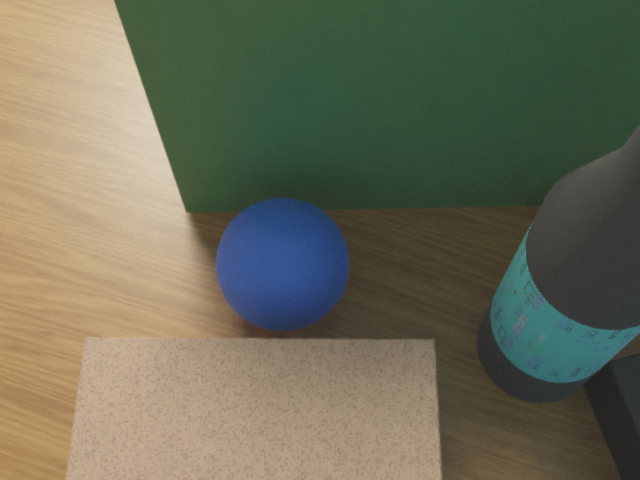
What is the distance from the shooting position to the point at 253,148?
1.313 ft

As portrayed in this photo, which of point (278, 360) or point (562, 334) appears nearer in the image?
point (562, 334)

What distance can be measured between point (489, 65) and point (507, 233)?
0.443 feet

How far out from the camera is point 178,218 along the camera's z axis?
0.459 metres

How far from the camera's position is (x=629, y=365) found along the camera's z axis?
1.239 ft

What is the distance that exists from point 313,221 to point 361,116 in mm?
55

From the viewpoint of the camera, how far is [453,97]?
0.364m

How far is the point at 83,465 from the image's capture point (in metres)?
0.338

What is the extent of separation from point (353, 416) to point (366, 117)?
0.135 m

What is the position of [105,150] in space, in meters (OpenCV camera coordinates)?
(-0.125, -0.052, 0.479)

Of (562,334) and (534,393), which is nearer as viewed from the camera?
(562,334)

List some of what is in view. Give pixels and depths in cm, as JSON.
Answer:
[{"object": "ball", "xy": [282, 264], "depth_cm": 37.8}]

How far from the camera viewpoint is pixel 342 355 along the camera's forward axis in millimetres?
357

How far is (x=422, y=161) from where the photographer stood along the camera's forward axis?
414mm

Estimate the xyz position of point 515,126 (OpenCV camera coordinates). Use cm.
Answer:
(9.2, -5.4, 38.6)

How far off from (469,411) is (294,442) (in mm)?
112

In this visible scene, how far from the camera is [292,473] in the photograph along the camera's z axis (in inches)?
13.24
